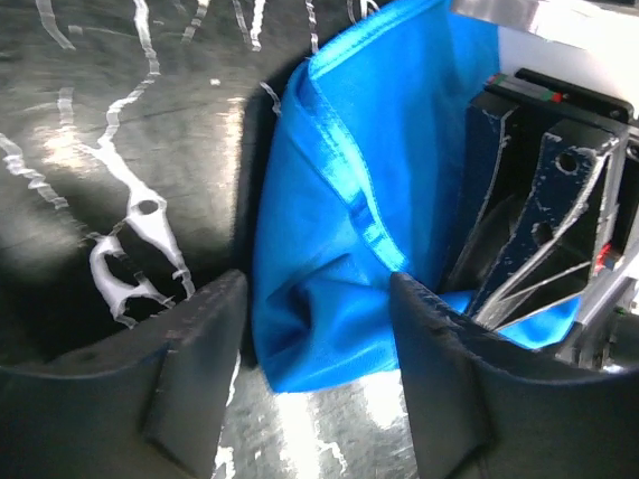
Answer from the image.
How far do I shift left or right to line up with the blue cloth at (365, 172)? -> right: 1.7 centimetres
What's the along-axis gap between the gripper tips and the blue cloth at (365, 172)? -> 2.7 centimetres
